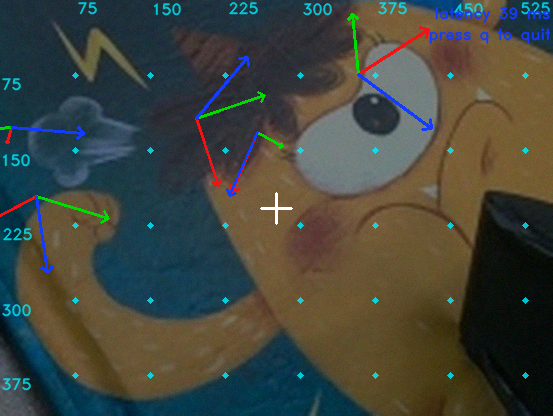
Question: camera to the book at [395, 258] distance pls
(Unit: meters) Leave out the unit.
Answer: 0.105

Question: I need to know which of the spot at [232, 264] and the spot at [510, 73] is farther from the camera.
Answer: spot at [510, 73]

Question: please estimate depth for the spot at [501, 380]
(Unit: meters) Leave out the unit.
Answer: 0.092

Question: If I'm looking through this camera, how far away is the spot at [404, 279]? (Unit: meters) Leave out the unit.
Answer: 0.103

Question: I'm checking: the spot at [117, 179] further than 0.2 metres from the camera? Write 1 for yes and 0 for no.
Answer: 0

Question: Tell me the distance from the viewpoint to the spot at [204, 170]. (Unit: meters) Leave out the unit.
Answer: 0.102

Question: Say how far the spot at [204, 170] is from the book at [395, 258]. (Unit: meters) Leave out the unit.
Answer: 0.031

